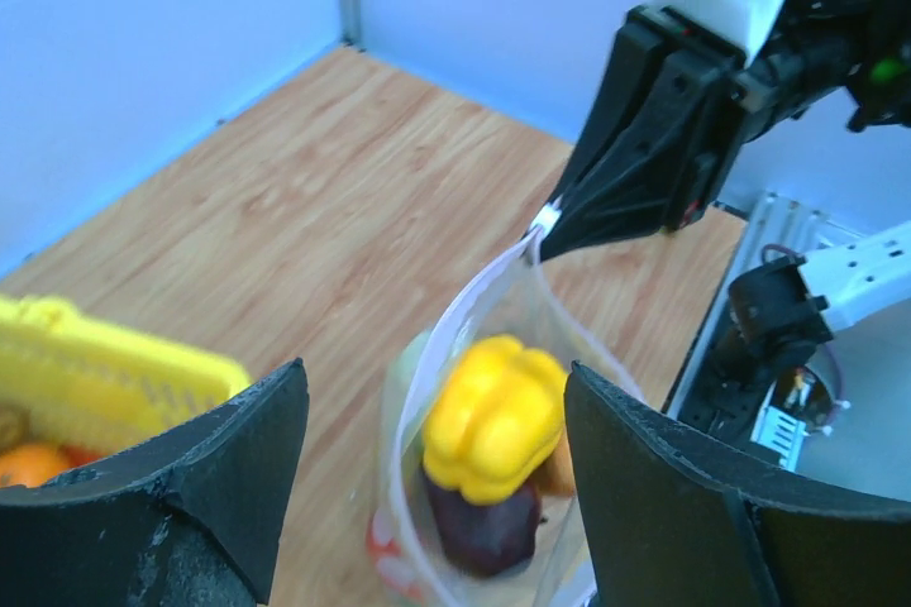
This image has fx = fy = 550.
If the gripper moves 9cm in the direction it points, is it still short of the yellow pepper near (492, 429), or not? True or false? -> False
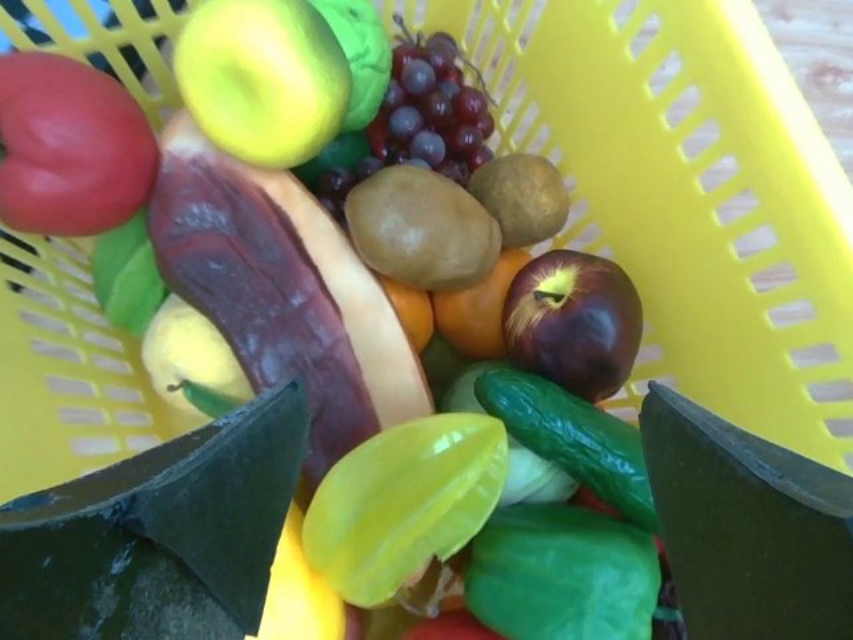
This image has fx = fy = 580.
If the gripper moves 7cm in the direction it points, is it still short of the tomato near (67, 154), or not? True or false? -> True
